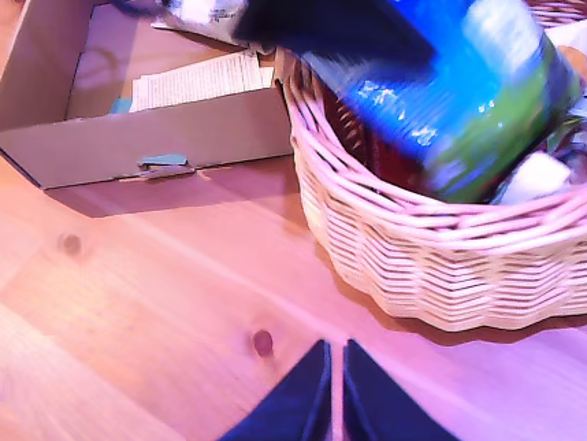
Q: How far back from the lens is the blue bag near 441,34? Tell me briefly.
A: I'd estimate 237 mm.
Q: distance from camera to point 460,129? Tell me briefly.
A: Estimated at 253 mm.
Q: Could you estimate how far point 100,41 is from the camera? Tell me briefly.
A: 533 mm from the camera.
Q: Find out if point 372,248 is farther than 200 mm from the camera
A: yes
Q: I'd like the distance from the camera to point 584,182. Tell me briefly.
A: About 234 mm.
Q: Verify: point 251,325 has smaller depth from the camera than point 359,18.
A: no
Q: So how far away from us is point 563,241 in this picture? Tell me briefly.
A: 224 mm or so.
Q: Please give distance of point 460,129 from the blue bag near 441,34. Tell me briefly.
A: roughly 39 mm
